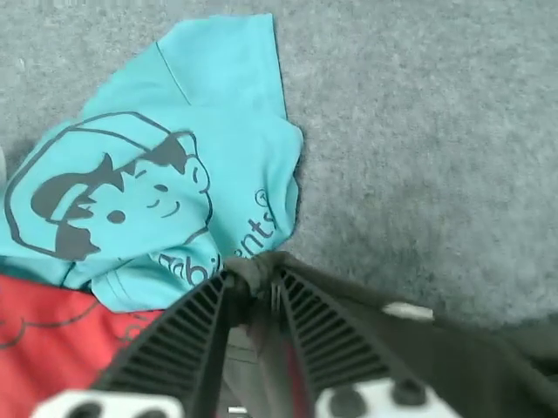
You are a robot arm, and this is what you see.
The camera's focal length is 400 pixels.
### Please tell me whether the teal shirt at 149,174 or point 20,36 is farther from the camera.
Point 20,36

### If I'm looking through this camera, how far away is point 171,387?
~8.1 centimetres

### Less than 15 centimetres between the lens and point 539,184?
No

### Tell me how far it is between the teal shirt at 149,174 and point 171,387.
~19.6 centimetres

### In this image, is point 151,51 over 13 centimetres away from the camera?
Yes

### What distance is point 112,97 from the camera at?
~29.0 centimetres

